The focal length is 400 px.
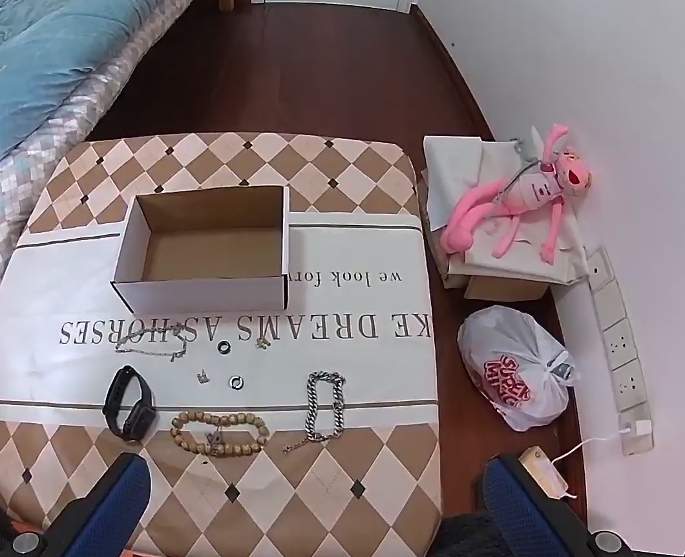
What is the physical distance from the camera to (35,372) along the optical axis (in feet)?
1.156

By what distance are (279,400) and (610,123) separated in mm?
871

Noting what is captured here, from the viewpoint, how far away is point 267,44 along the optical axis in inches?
63.99

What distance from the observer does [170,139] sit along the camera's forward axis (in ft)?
1.850

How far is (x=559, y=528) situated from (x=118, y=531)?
0.105 meters

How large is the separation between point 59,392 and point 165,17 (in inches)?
44.58

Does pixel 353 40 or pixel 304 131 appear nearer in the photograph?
pixel 304 131

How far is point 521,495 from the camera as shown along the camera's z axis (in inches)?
3.17

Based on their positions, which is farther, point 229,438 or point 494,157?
point 494,157

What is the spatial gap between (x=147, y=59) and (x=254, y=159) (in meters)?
1.521

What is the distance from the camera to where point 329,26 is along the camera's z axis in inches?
71.00

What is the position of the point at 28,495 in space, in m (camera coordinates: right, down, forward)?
(-0.336, 0.216, 0.278)

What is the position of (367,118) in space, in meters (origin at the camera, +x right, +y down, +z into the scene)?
(0.095, -0.585, 1.369)

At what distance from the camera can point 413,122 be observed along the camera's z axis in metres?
1.394

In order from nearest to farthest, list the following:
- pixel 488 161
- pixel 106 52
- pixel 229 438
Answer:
1. pixel 229 438
2. pixel 106 52
3. pixel 488 161

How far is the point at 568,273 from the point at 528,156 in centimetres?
31.8

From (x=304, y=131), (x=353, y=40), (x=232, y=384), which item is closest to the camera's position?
(x=232, y=384)

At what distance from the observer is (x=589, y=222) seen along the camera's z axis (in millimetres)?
797

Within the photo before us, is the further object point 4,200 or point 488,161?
point 488,161

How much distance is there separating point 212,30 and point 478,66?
1.306 m

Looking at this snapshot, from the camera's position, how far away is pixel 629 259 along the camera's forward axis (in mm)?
665

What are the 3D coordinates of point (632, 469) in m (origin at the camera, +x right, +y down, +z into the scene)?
(0.589, 0.343, 0.567)

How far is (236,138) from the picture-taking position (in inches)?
22.59
